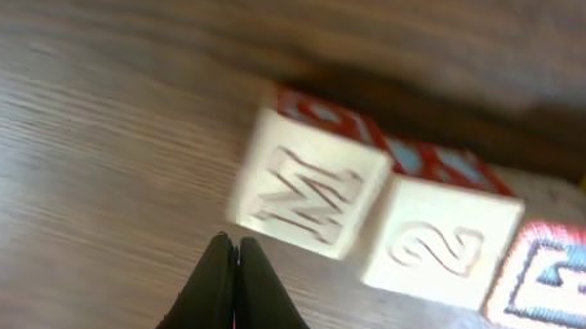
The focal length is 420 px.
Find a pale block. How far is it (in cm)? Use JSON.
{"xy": [447, 226], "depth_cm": 9.7}
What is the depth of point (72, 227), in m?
0.147
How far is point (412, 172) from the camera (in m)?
0.099
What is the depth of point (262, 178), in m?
0.099
